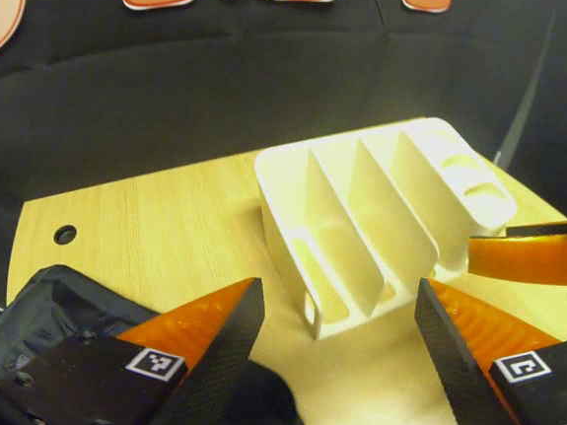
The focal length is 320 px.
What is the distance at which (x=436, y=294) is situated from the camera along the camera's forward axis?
0.122m

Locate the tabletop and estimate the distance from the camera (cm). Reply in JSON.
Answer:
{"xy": [177, 218], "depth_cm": 61.3}

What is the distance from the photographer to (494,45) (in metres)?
0.566

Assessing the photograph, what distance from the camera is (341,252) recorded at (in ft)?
1.522

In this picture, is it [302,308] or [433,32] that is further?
[433,32]

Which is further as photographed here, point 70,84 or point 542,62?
point 542,62

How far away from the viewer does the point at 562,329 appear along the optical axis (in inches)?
13.96

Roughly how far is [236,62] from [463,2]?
21.52 inches

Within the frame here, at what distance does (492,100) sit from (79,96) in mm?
1061

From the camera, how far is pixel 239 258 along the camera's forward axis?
54.4cm

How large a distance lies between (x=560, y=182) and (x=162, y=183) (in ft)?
4.164

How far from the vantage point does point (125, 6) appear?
36.1 cm

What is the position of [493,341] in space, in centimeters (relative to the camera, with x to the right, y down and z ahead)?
(6.6, 5.3, 8.0)

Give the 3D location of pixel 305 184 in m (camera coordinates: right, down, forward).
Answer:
(0.035, -0.051, 0.511)

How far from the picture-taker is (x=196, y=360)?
0.287 ft

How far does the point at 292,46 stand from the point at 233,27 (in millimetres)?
130

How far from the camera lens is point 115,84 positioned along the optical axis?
1.597 ft
